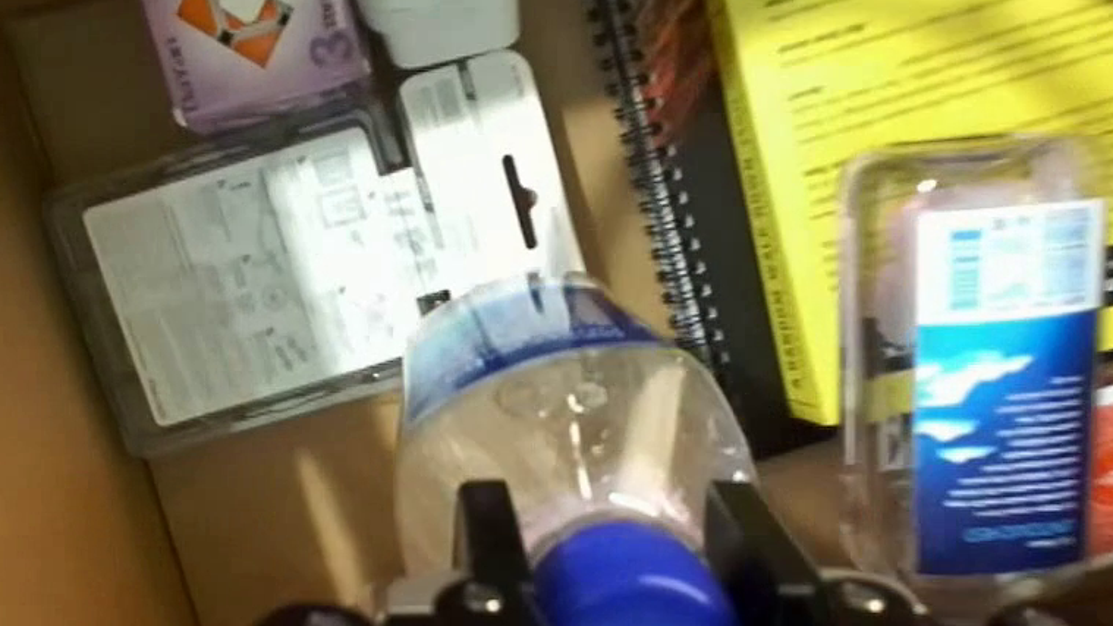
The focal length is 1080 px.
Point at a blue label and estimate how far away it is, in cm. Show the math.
Position in the image: (1006, 257)
Endpoints: (1001, 574), (1012, 206)
Span in pixels = √((1012 - 1001)² + (574 - 206)²) = 368 px
Actual span ≈ 10.3 cm
Distance = focal length × actual span / span in pixels = 1080 × 10.3 / 368 = 30.2 cm
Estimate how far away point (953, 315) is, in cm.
29.0
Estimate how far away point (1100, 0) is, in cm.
33.4
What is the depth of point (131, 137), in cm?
38.6
